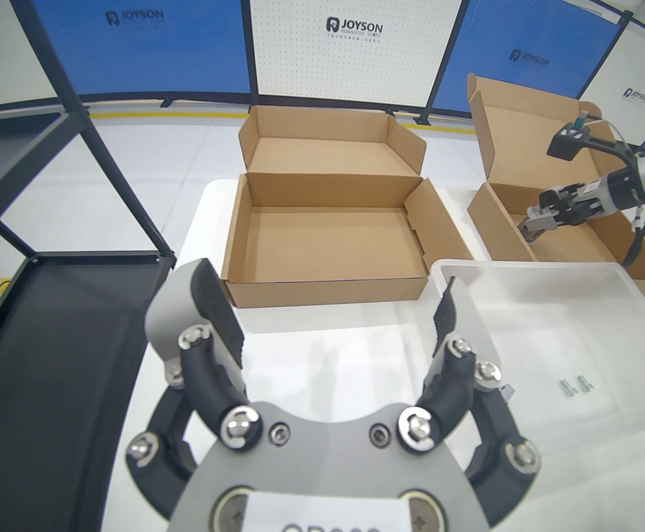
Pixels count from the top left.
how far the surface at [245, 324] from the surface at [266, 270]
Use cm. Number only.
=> 8.7
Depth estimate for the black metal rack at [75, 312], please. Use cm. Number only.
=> 48.1
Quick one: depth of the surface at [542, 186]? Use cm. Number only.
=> 45.2
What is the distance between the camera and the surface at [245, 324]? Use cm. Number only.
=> 31.0
